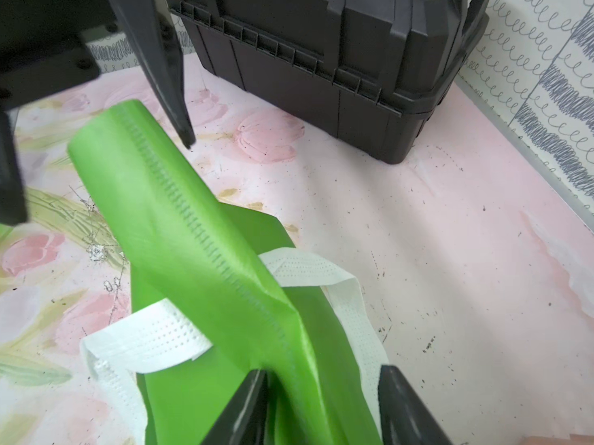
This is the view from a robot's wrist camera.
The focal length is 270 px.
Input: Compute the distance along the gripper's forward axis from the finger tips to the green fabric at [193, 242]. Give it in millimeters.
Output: approximately 15 mm
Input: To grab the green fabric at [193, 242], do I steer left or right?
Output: left
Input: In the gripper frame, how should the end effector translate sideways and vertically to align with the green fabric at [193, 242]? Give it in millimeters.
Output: left by 43 mm / up by 44 mm
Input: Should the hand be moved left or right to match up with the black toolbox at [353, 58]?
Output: right
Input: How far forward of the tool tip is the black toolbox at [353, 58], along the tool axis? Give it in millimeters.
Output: approximately 276 mm
